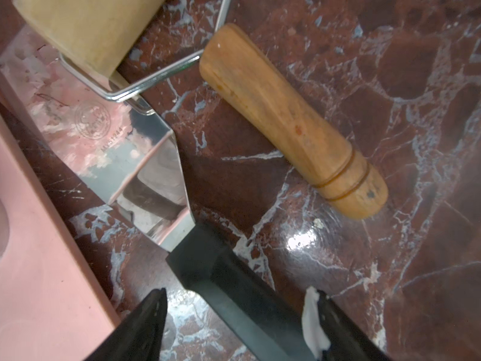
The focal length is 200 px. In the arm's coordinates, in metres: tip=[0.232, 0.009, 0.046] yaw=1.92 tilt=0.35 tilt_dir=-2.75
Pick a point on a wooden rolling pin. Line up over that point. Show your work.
Wooden rolling pin: pixel (237, 69)
Spot straight below the gripper: (238, 256)
Offset right in the picture ~ 0.000 m
Offset up in the picture ~ 0.099 m
Picture right, in the arm's axes = (cos(yaw), sin(yaw)) = (cos(1.92), sin(1.92)) = (-0.342, 0.940)
Picture up, in the arm's axes = (-sin(yaw), cos(yaw)) = (-0.940, -0.342)
Move = offset right * picture right + offset up * picture up = 0.000 * (-0.342, 0.940) + 0.099 * (-0.940, -0.342) = (-0.093, -0.034) m
Target = tip + move = (0.232, 0.009) + (-0.093, -0.034) = (0.139, -0.025) m
Distance to move = sqrt((-0.093)**2 + (-0.034)**2) = 0.099 m
Lined up before the move (within 0.02 m)? 0.099 >= 0.02, so no
